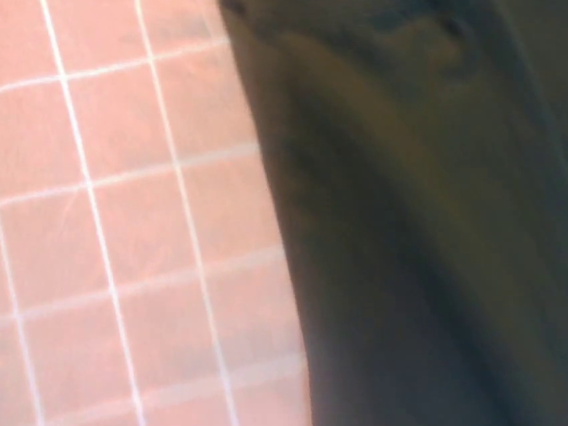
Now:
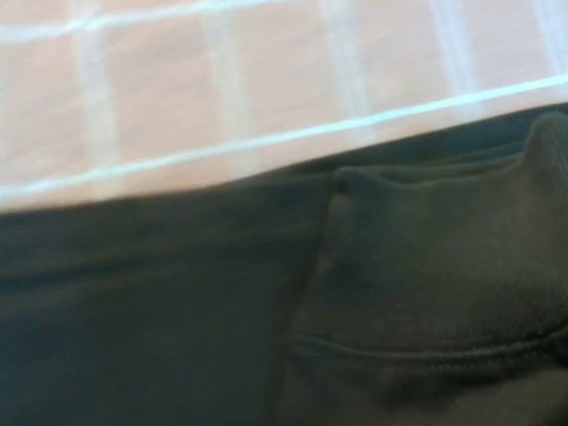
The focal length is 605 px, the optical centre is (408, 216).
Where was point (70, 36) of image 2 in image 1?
out of view
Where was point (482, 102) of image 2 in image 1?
out of view
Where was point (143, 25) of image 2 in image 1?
out of view
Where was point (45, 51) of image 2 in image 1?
out of view
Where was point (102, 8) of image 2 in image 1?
out of view
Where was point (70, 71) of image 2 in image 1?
out of view
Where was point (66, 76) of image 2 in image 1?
out of view
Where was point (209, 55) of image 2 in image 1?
out of view
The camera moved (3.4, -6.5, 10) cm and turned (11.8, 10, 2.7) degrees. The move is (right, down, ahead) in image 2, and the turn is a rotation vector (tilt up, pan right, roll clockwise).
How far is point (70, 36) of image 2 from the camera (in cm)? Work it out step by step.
In image 1: out of view, so can't triangulate
Depth by eye ≈ 20.9 cm
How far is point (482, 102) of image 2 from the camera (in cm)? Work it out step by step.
In image 1: out of view, so can't triangulate
Depth by eye ≈ 23.3 cm
